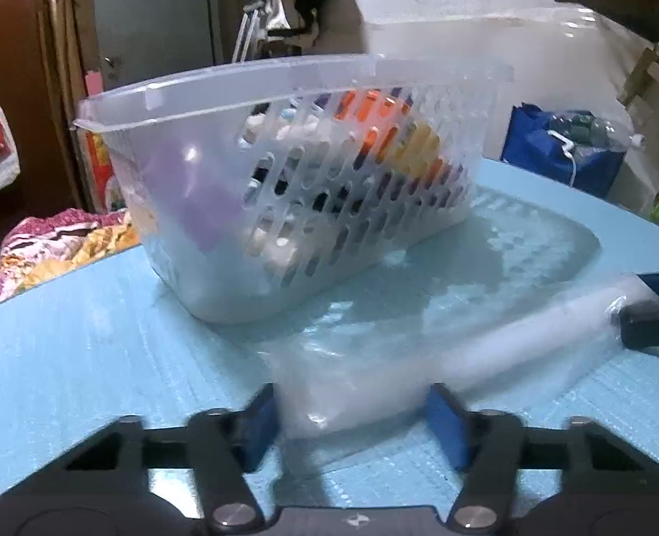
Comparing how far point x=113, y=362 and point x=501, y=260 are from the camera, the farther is point x=501, y=260.
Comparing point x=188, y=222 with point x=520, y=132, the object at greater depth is point x=520, y=132.
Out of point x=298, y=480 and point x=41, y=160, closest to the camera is point x=298, y=480.
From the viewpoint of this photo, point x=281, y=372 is 182 millimeters away.
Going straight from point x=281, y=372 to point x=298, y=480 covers 56 millimeters.
